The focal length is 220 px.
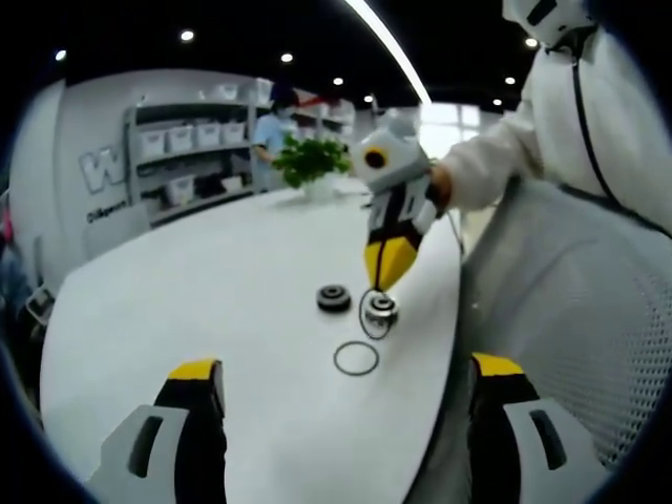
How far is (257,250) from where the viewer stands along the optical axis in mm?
469

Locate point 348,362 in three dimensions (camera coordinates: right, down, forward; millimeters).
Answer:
(7, 102, 199)

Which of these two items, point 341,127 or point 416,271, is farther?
point 341,127

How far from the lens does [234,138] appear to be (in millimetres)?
2021

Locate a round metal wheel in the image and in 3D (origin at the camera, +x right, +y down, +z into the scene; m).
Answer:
[383,307], at (0.049, 0.057, 0.249)

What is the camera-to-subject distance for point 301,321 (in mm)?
257

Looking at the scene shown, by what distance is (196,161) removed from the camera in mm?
2141

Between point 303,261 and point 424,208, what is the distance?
262 millimetres

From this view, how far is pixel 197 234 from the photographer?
0.628 meters

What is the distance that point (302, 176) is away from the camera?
0.901m

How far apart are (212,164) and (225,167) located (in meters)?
0.202

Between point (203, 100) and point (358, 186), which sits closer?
point (358, 186)

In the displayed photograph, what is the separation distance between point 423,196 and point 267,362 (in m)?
0.229

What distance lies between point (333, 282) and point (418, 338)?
0.521 ft

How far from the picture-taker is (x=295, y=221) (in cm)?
68.3

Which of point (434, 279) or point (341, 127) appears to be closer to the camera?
point (434, 279)

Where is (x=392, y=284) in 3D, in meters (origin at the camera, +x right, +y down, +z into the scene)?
(0.045, 0.023, 0.191)

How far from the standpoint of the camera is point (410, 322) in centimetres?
24.7
